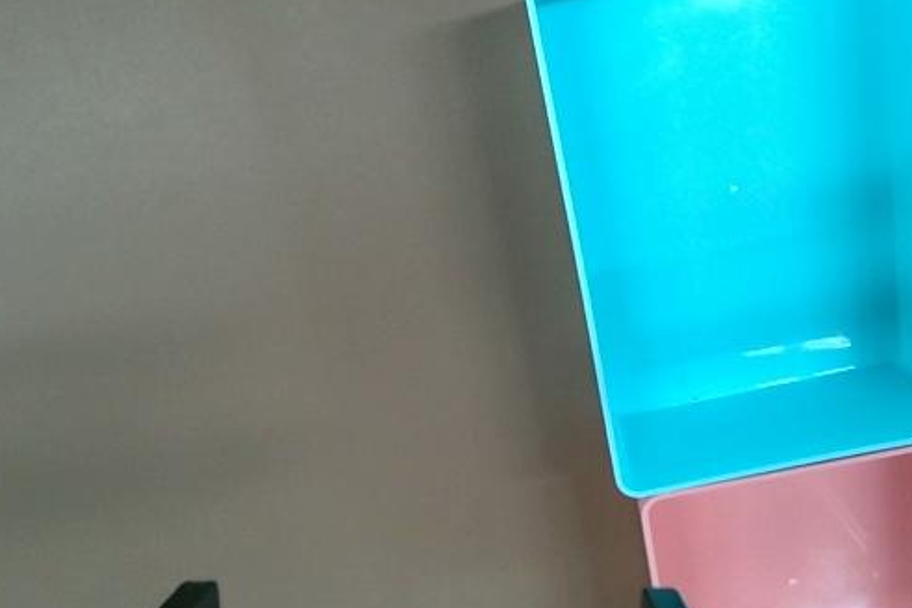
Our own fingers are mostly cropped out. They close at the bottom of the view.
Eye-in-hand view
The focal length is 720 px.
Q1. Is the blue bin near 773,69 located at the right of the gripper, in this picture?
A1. yes

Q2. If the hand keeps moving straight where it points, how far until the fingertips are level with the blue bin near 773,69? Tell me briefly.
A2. I'd say 13.1 inches.

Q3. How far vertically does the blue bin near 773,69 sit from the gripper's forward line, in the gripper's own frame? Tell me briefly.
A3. Jog 8.0 inches up.

